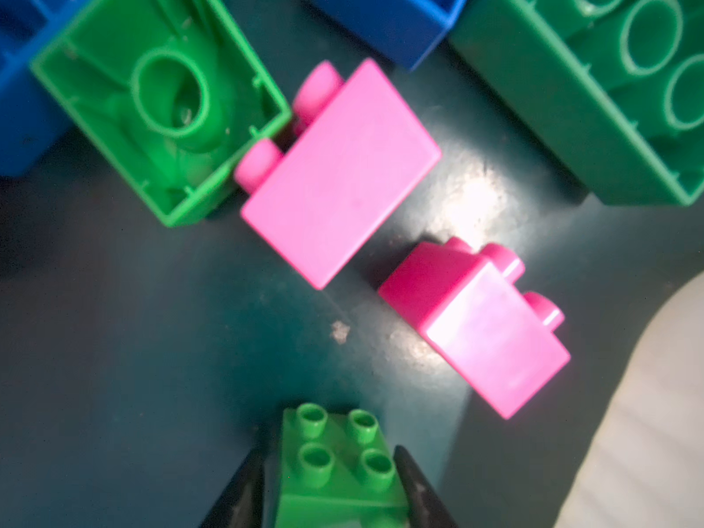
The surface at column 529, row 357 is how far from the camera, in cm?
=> Roughly 7.0 centimetres.
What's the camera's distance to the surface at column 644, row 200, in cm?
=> Roughly 8.5 centimetres.
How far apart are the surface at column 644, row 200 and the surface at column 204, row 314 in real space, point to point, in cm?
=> Roughly 12.3 centimetres.
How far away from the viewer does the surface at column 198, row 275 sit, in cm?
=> Roughly 8.1 centimetres.
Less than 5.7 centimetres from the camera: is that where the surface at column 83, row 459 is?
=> No.
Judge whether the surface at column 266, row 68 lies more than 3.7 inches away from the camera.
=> No.
